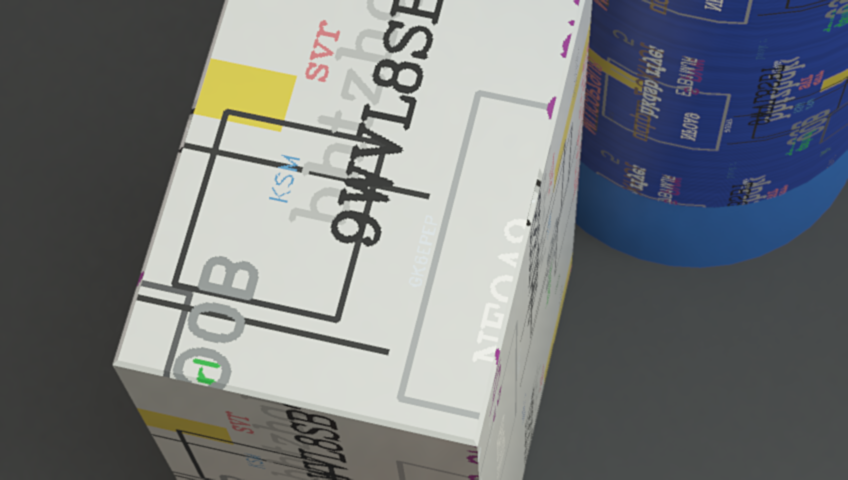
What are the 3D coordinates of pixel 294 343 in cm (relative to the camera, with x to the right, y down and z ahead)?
(-2.2, 1.8, 35.7)

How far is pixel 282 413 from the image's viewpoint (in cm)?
36.0

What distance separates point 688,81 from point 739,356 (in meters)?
0.11

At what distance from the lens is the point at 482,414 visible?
35.2cm

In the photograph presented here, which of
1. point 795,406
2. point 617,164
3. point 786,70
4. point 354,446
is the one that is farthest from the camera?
point 795,406

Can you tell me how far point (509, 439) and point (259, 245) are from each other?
9.0 cm

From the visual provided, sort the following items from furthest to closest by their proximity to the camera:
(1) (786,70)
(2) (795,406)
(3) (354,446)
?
(2) (795,406) → (1) (786,70) → (3) (354,446)

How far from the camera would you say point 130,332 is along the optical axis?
0.36 meters

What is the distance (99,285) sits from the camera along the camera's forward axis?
0.54m

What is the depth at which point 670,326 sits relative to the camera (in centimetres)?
52.5

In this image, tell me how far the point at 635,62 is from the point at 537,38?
63mm

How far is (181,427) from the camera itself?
0.39 meters

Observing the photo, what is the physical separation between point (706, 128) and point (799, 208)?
0.07 m

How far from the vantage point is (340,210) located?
366 millimetres

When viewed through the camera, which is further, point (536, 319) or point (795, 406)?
point (795, 406)

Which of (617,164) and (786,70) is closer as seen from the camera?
(786,70)

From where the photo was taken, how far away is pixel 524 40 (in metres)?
0.38

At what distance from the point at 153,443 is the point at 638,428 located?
4.69 inches

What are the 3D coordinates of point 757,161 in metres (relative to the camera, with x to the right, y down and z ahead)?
(0.074, -0.017, 0.470)

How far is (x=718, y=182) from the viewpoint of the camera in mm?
479

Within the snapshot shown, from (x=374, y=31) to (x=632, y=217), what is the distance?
0.15 meters

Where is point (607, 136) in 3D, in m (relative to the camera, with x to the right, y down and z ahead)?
(0.041, -0.023, 0.475)
